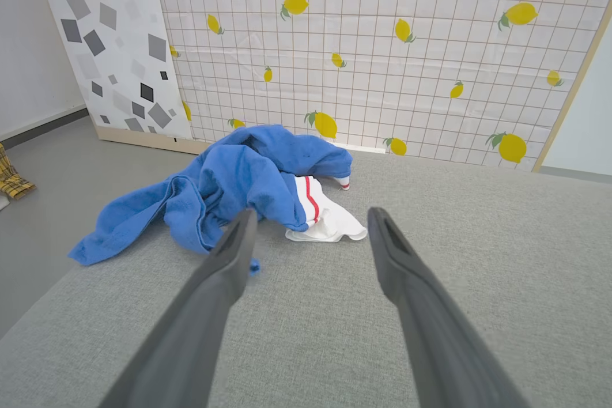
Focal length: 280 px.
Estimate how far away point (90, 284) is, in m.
0.27
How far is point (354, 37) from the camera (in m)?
0.81
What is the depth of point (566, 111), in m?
0.75
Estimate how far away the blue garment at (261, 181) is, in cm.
31.6
